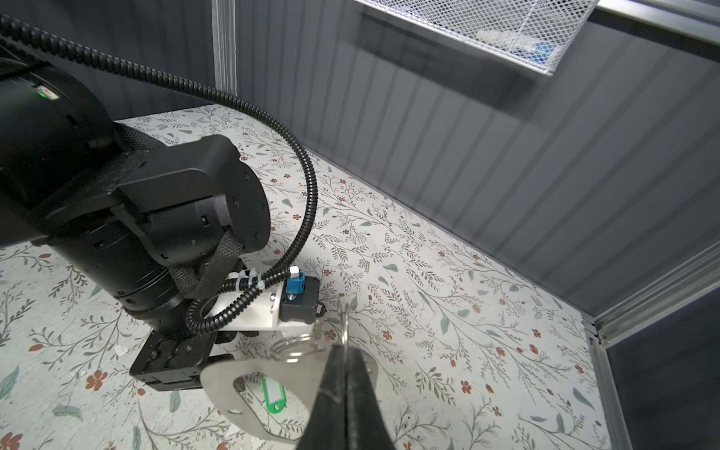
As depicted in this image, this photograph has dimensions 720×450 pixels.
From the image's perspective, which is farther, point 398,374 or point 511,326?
point 511,326

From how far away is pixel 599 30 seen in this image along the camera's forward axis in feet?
1.305

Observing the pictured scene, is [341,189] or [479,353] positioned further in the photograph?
[341,189]

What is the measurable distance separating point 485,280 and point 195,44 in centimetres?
97.0

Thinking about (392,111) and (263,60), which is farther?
(263,60)

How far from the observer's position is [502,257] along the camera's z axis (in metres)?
0.622

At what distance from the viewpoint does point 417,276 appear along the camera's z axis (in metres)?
0.500

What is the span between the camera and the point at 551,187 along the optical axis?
0.515 meters

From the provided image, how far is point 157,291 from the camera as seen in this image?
0.590 feet

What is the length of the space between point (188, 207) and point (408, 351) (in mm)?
359

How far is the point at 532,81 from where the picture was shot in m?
0.463

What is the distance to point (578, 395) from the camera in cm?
40.4

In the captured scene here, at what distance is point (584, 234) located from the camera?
518 mm

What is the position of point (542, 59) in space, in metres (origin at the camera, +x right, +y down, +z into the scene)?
(0.281, -0.215, 0.362)

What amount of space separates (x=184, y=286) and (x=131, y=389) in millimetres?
201

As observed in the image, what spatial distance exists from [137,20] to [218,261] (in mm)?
773

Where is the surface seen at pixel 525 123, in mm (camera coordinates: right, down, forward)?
(351, -175, 493)

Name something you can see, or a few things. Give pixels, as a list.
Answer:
- keyring [275, 398]
